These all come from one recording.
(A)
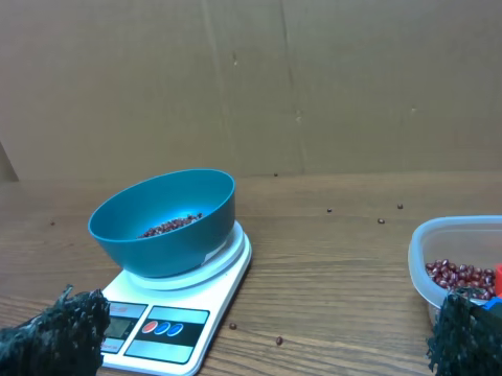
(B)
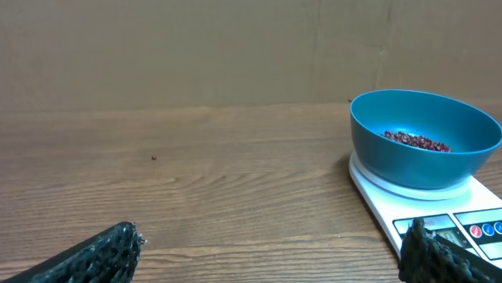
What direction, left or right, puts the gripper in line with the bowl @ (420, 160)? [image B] Right.
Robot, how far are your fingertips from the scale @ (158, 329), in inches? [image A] About 10.9 in.
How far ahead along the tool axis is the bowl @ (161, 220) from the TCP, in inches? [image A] About 13.0 in.
